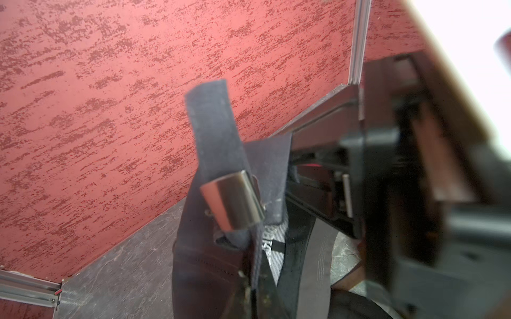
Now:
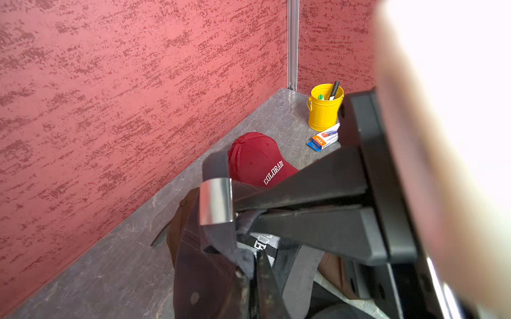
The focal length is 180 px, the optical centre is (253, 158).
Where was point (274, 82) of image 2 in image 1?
[334, 77]
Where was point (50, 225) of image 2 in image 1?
[122, 196]
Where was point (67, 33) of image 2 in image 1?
[150, 25]
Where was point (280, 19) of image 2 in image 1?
[347, 5]
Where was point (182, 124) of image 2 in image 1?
[236, 116]
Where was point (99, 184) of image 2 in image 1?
[161, 165]
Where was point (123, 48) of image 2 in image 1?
[192, 39]
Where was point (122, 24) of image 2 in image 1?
[193, 15]
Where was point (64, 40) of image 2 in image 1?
[147, 31]
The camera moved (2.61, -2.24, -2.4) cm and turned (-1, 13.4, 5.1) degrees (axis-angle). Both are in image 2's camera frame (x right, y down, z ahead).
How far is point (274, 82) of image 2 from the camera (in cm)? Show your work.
Same point in image 1: (334, 77)
Lens distortion: small, but non-square pixels can throw off triangulation
Estimated depth ≈ 77.7 cm
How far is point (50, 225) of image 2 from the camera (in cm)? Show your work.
Same point in image 1: (122, 196)
Lens distortion: small
Without the rotation = (122, 196) rotated by (1, -13.4, -5.1) degrees = (49, 218)
Shift in y = 218 - 225 = -7 px, too small to triangulate
Estimated depth ≈ 41.0 cm
